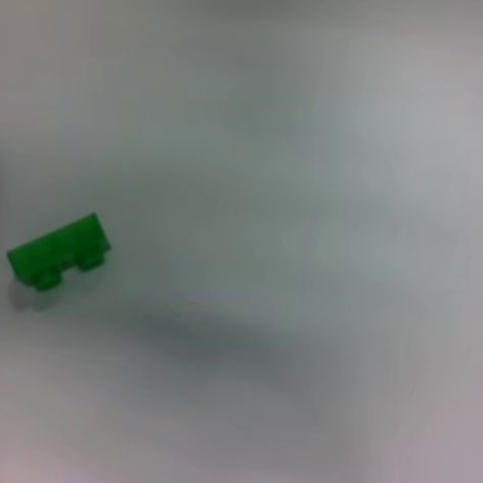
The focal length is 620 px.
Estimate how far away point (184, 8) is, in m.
0.240
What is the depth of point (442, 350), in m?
0.201
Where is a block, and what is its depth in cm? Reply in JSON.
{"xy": [59, 252], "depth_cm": 20.0}
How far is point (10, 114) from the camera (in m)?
0.231
